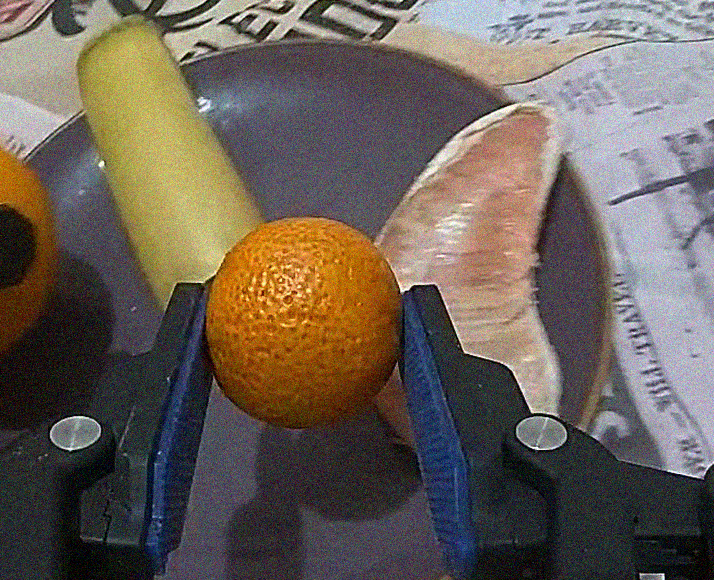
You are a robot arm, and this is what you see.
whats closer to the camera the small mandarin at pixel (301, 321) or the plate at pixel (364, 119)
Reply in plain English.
Pretty sure it's the small mandarin.
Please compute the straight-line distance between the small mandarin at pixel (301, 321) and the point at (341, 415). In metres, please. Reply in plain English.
It comes to 0.018 m.
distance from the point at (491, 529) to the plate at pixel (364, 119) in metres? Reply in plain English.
Somewhere around 0.161 m.
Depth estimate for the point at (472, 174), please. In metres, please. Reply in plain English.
Estimated at 0.173 m.
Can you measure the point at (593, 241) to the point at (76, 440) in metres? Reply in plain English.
Close to 0.133 m.
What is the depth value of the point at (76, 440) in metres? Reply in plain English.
I'd say 0.076 m.
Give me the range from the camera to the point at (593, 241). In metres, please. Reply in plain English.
Its depth is about 0.166 m.
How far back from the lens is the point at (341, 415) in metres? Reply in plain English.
0.110 m or so.
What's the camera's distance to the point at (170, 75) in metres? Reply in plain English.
0.190 m or so.
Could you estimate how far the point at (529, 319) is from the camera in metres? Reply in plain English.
Approximately 0.152 m.
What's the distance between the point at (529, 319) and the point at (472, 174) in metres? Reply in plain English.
~0.043 m
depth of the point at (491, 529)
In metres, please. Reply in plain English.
Looks like 0.072 m.
